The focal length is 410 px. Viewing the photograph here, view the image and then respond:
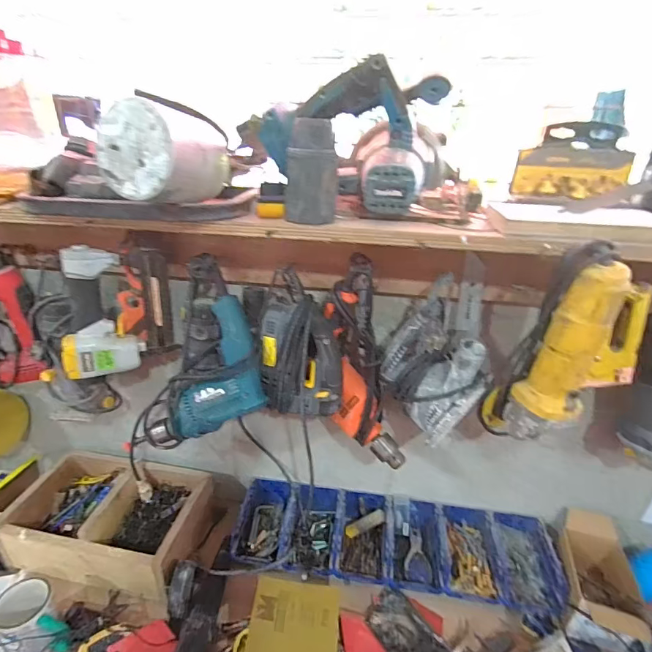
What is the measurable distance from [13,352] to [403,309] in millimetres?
686

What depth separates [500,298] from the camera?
0.66m

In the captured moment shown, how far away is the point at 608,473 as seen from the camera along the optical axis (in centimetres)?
77.8

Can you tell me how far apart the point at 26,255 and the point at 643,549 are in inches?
50.07

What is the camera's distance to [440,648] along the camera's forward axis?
61.6 cm

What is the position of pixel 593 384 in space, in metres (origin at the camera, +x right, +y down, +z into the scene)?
(0.399, 0.090, 0.638)

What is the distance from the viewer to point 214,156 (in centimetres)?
52.6

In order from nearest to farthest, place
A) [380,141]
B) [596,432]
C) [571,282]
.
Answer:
[571,282] < [380,141] < [596,432]

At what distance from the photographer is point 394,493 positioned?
0.82 meters

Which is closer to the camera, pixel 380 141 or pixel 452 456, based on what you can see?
pixel 380 141

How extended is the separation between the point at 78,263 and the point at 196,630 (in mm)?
564

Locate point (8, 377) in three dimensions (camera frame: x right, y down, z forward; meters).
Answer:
(-0.567, 0.094, 0.704)

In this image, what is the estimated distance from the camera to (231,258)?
69.0 cm

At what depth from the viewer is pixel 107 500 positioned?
0.73 meters

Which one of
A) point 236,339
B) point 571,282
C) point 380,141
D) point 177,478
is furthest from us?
point 177,478

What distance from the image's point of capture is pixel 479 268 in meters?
0.63

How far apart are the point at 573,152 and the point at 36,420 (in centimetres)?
110.5

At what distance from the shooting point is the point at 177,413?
0.65 m

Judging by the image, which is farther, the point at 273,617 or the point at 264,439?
the point at 264,439

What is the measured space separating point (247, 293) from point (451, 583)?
626mm

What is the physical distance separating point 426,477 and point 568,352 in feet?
1.35

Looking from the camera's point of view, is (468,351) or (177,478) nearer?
(468,351)

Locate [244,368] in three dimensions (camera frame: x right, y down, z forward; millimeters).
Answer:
(-129, 68, 634)
